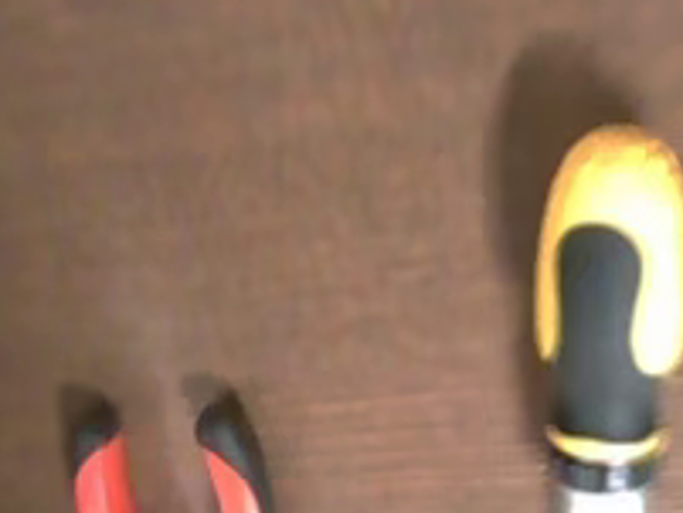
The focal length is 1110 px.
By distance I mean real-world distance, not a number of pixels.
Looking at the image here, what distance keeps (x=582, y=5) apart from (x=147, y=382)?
0.140m

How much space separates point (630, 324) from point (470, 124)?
5.8 cm

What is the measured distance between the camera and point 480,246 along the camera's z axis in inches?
9.74

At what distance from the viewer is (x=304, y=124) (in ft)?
0.829

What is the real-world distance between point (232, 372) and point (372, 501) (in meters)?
0.047

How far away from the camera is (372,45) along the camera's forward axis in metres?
0.244

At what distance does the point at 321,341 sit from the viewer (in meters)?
0.265

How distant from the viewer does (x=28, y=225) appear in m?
0.280

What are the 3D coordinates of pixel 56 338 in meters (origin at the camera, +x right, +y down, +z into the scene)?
(-0.070, 0.021, 0.286)

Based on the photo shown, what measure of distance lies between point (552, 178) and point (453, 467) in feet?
0.245

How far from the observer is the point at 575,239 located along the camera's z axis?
0.212 m

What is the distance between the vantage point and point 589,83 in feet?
0.761

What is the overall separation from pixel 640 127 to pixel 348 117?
0.211ft

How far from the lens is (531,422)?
0.255 metres

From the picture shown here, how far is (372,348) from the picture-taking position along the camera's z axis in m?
0.262

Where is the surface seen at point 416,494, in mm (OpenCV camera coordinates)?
(19, 59, 268)

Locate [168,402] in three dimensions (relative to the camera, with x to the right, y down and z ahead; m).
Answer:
(-0.042, 0.037, 0.282)
